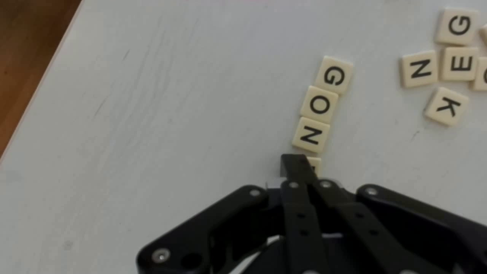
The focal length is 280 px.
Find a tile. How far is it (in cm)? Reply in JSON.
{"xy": [449, 103], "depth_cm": 16.5}
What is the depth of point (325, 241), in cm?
9.2
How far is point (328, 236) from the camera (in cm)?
9.8
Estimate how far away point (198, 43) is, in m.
0.166
